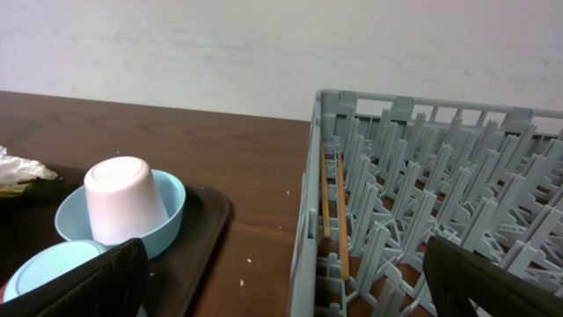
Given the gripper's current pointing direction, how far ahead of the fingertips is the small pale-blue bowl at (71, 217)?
About 6.1 in
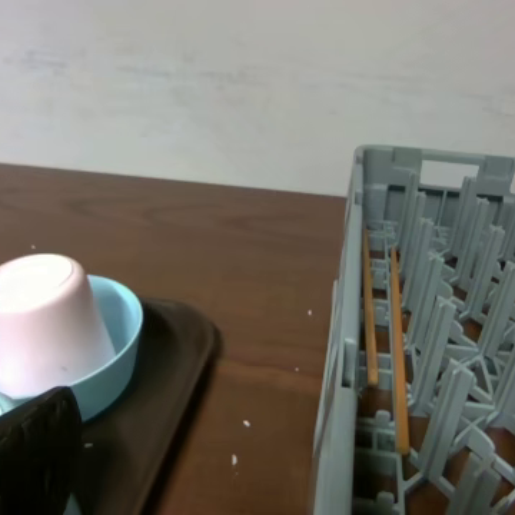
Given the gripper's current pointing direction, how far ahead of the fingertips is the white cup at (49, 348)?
About 5.5 in
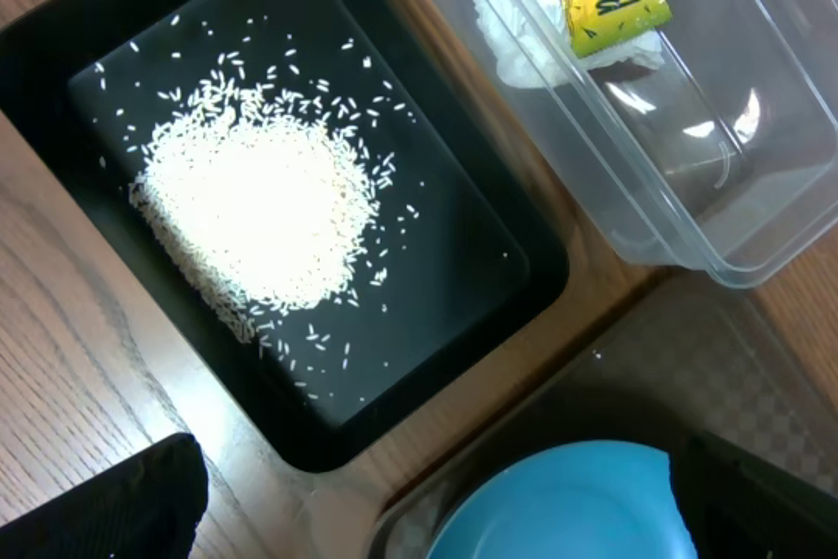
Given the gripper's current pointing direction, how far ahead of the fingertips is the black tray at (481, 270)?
About 8.3 in
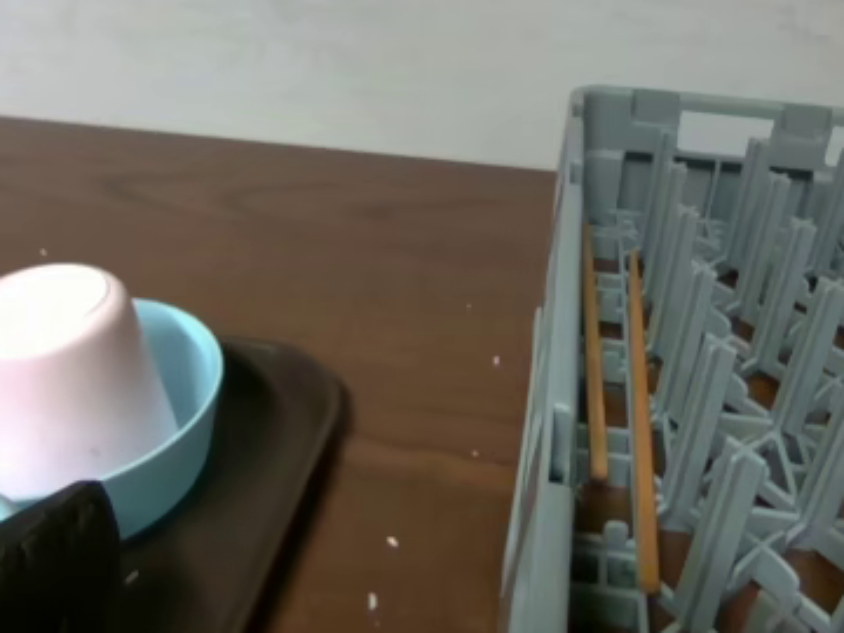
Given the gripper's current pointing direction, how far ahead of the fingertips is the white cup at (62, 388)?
About 5.5 in
